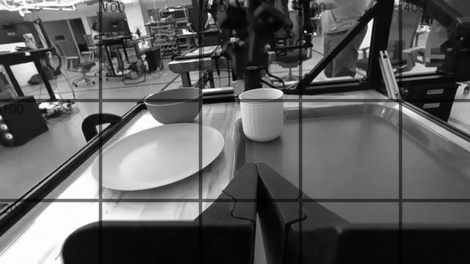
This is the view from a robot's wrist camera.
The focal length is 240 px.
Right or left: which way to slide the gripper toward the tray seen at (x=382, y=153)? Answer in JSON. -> {"result": "right"}
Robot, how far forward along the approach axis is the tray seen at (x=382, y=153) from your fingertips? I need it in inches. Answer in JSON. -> {"result_in": 11.0}
